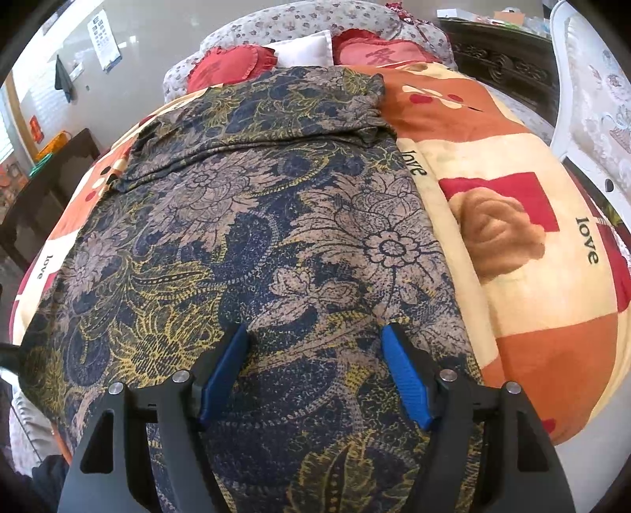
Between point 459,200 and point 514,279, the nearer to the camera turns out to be point 514,279.
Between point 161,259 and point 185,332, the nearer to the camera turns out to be point 185,332.
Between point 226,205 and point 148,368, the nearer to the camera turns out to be point 148,368.
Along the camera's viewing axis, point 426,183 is 0.194 m out.
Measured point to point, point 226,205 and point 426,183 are 0.174 m apart.
